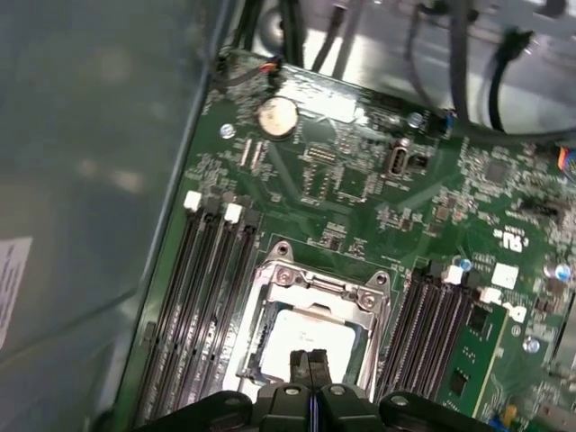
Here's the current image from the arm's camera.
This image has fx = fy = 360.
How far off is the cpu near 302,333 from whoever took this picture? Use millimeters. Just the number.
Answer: 187
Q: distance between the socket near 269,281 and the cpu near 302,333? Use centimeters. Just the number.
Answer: 3.2
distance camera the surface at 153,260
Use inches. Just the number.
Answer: 7.5
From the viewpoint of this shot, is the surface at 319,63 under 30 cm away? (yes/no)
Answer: yes
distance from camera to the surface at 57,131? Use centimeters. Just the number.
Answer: 8.7
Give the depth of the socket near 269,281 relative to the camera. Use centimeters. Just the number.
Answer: 19.1
